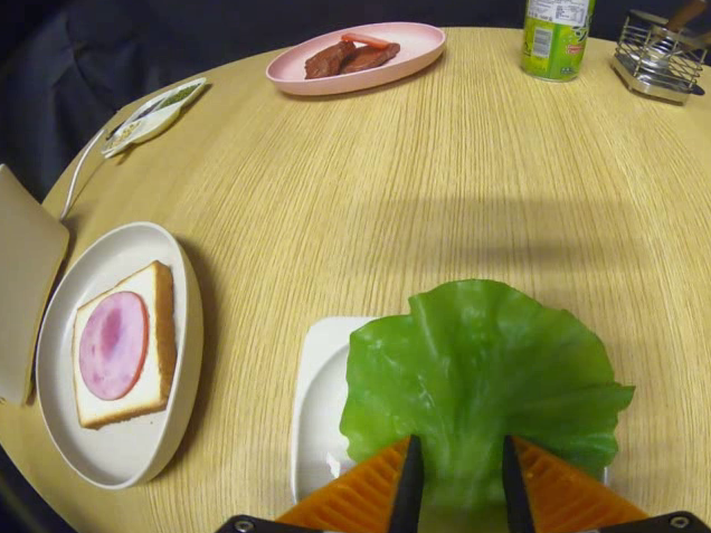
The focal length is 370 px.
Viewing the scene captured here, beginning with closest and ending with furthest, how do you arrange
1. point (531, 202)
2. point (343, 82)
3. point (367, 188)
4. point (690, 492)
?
point (690, 492) < point (531, 202) < point (367, 188) < point (343, 82)

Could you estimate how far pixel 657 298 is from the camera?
0.486 ft

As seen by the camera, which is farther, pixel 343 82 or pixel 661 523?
pixel 343 82

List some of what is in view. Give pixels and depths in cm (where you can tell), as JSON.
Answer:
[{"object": "white plate", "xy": [119, 449]}, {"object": "green bottle", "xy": [558, 13]}, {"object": "small white tray", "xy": [320, 405], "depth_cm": 16.8}, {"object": "toaster", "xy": [1, 282]}, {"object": "lettuce leaf", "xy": [482, 371], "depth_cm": 13.2}, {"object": "wire rack", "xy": [661, 58]}]

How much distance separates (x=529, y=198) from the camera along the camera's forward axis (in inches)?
8.22

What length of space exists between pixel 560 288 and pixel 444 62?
1.055 feet

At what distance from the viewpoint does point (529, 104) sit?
26.5 cm

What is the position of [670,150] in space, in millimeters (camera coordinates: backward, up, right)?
(-202, 120, 241)

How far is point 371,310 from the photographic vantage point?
194 mm

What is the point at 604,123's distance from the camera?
23.4 cm

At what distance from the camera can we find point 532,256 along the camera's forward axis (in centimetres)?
18.5

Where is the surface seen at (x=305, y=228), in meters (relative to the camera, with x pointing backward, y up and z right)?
(-0.241, 0.029, -0.034)

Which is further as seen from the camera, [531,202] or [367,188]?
[367,188]

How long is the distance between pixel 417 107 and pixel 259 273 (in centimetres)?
20.7

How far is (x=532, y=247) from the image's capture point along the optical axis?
18.8cm

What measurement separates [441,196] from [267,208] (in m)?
0.124

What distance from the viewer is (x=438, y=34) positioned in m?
0.336

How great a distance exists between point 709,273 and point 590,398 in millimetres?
137
